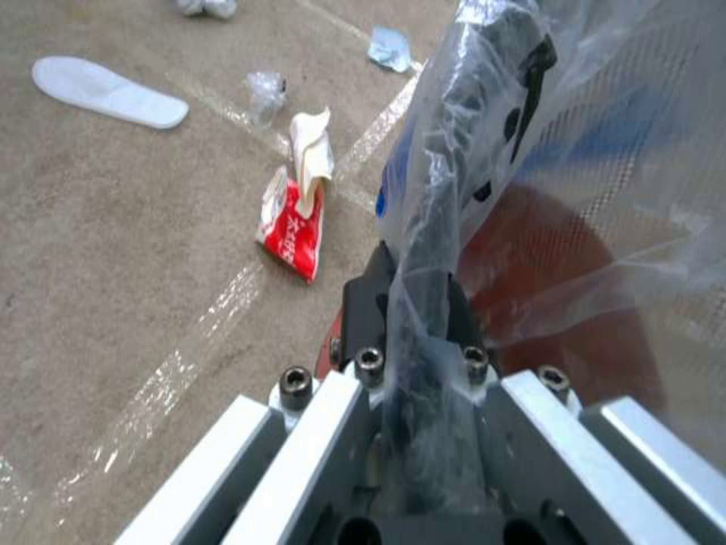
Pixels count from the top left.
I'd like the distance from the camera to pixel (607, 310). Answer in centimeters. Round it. 19 cm
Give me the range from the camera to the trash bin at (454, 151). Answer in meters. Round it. 0.11 m
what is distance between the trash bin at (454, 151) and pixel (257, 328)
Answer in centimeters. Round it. 44 cm
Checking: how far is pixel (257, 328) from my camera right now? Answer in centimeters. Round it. 50 cm
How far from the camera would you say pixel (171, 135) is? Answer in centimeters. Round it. 67 cm
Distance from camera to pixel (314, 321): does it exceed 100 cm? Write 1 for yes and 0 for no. 0
